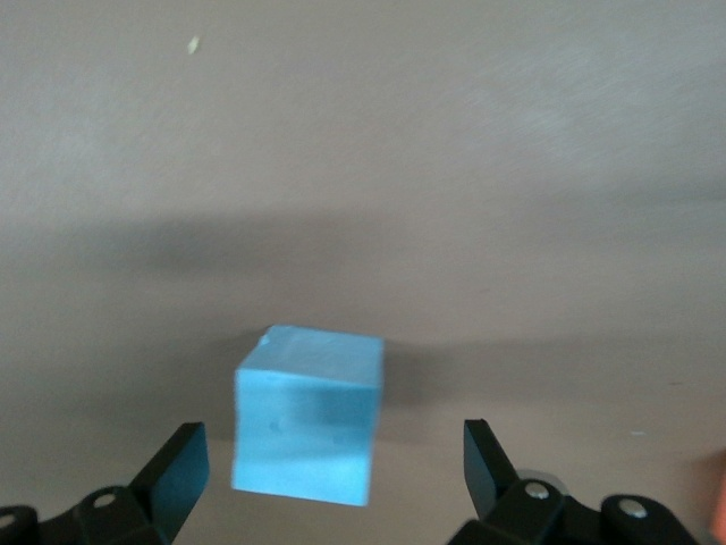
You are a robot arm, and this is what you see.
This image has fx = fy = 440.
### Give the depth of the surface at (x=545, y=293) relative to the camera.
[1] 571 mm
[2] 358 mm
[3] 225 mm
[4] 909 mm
3

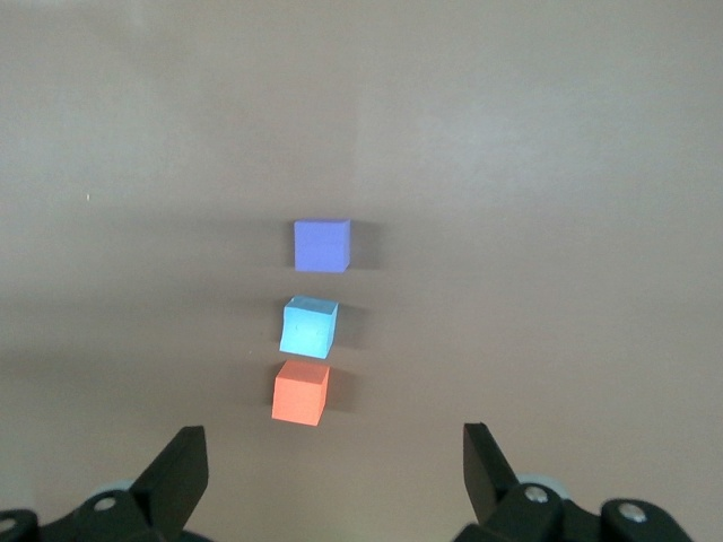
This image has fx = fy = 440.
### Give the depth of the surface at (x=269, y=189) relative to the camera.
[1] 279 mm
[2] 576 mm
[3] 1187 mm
2

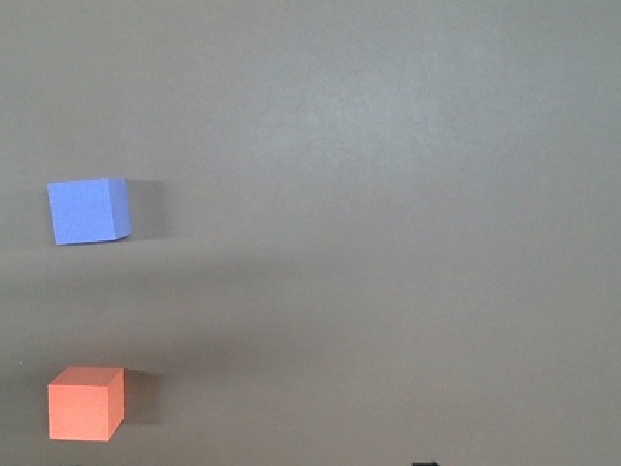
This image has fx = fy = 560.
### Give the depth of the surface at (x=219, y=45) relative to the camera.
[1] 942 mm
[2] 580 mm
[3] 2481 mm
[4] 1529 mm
2

